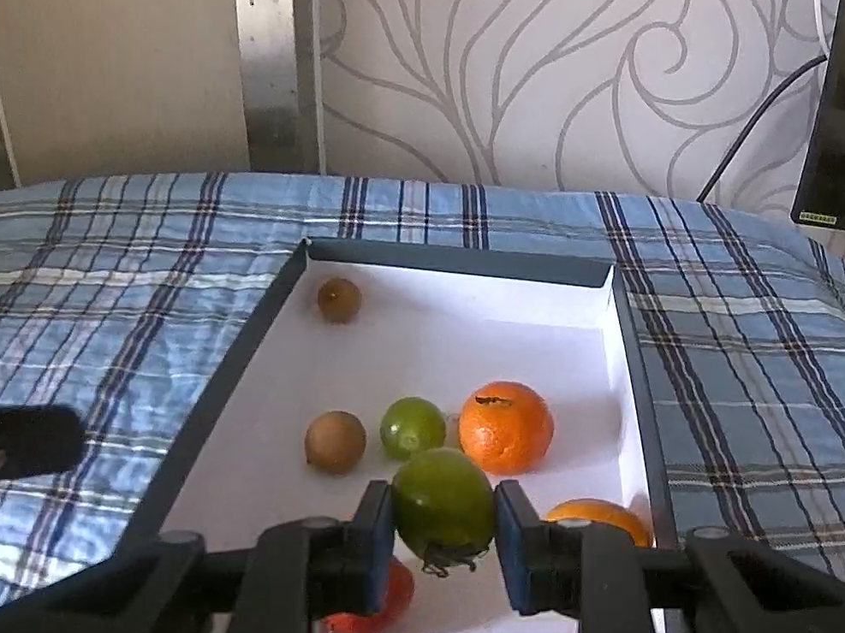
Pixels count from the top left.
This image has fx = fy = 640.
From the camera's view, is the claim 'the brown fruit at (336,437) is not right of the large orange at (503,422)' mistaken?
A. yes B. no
B

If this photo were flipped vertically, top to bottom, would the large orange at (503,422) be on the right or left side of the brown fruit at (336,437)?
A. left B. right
B

